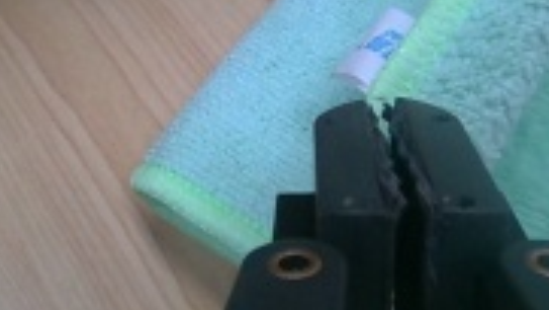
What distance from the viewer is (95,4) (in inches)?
8.41

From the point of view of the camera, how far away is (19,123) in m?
0.196

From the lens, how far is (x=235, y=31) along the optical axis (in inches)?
7.87

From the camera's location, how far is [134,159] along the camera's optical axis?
18.5 cm

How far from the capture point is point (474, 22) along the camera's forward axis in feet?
0.423

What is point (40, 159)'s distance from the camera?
190 mm

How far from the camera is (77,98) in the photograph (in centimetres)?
19.7

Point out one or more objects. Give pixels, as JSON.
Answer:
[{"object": "small white label", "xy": [377, 47]}]

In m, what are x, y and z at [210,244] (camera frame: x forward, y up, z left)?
(0.167, -0.022, 0.015)

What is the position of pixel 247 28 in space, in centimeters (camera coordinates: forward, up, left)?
(19.9, 3.8, 0.8)

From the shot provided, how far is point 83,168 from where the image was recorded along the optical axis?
18.6cm
